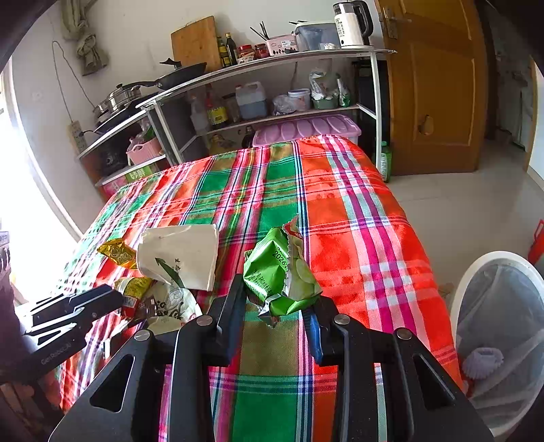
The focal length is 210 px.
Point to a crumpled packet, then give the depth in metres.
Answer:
(284, 275), 0.090 metres

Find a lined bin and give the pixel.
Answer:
[503, 326]

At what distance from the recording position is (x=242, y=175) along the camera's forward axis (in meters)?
0.321

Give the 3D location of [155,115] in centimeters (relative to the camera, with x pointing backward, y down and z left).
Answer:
(-77.6, -53.8, 54.6)

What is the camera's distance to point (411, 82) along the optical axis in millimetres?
664

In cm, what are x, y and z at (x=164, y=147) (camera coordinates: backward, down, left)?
(-87.9, -40.2, 52.0)

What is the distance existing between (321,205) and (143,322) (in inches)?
8.45

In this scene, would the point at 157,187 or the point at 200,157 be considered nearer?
the point at 157,187

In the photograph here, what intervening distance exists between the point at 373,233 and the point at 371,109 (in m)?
0.999

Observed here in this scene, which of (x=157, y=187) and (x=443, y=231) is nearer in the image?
(x=157, y=187)

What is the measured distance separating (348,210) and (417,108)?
3.494ft

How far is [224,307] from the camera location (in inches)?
3.27

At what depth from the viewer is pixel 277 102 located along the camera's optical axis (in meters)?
1.000

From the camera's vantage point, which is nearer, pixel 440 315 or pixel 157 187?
pixel 440 315

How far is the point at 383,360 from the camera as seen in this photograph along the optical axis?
61 millimetres

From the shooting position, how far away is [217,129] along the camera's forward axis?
3.629 ft

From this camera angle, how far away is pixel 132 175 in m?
1.040

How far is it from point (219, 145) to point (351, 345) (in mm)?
1338

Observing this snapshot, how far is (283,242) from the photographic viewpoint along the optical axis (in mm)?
96
